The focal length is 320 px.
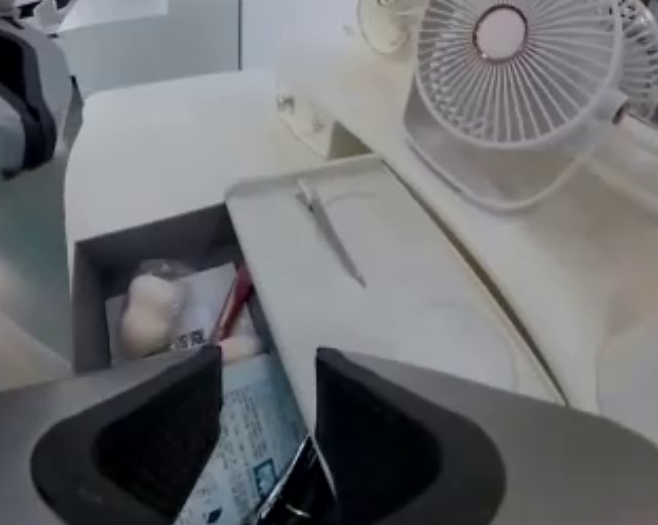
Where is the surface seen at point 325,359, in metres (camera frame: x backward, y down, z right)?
(-0.109, 0.033, -0.001)

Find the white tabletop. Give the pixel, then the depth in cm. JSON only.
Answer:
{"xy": [471, 325], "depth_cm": 20.4}

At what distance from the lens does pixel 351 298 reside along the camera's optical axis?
20.1cm

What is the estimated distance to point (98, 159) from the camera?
0.316 metres

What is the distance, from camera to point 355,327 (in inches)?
7.51

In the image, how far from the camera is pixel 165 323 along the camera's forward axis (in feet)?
0.645

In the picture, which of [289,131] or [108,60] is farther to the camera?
[108,60]

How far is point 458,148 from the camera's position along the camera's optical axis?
25.6 centimetres

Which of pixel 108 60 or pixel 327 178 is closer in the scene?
pixel 327 178

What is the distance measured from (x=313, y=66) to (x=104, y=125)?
31.4cm

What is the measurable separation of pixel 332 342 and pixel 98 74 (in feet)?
3.812

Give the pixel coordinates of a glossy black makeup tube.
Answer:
(292, 502)

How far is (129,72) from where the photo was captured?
0.804m

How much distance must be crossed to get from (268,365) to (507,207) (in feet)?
0.650

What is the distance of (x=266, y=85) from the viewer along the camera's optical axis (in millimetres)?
476

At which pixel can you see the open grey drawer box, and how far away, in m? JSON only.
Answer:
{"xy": [93, 287], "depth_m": 0.203}

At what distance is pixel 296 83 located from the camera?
0.345m

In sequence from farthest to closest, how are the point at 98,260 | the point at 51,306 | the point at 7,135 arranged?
1. the point at 51,306
2. the point at 98,260
3. the point at 7,135

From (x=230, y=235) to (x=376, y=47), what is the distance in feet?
1.056

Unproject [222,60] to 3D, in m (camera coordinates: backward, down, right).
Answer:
(-0.915, -0.703, -0.357)
